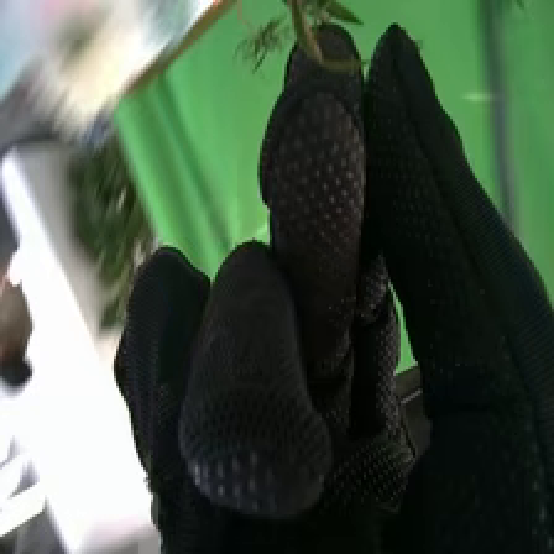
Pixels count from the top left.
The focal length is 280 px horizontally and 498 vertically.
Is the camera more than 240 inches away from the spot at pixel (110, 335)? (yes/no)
No
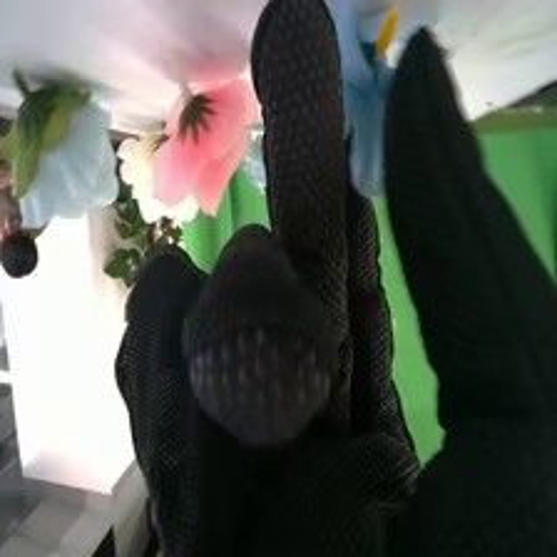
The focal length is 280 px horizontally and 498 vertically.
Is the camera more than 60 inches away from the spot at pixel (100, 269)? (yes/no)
Yes
